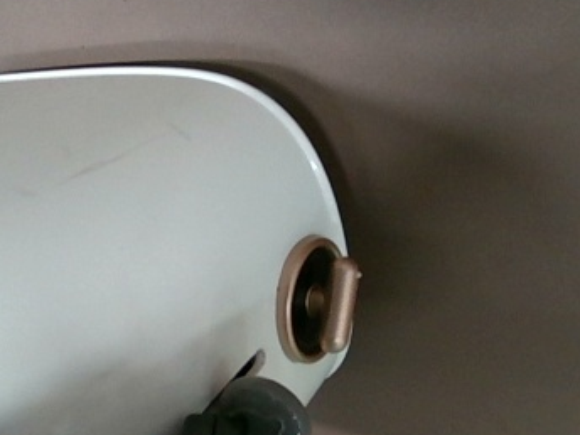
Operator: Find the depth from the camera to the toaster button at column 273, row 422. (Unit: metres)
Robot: 0.158 metres.
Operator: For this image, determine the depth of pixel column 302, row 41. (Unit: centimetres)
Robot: 21.2 centimetres.
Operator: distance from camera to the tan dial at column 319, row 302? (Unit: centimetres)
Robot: 20.3 centimetres.
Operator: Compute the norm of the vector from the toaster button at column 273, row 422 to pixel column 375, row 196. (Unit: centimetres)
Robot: 9.5 centimetres.
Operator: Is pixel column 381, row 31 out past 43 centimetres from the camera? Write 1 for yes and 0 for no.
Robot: 0
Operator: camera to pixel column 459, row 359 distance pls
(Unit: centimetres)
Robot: 24.1 centimetres.
